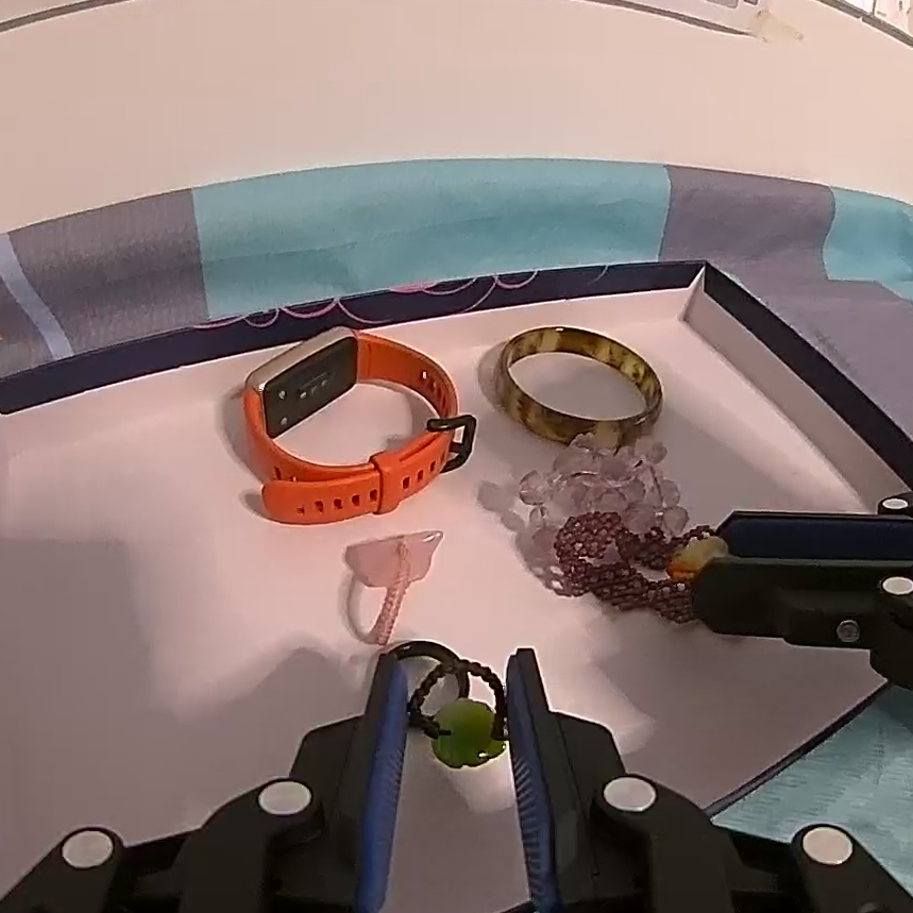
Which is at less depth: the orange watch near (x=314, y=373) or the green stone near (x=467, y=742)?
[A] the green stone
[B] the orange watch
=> A
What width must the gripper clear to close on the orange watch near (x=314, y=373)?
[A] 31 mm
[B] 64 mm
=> B
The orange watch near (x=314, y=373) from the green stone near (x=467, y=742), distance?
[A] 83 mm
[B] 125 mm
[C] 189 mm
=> B
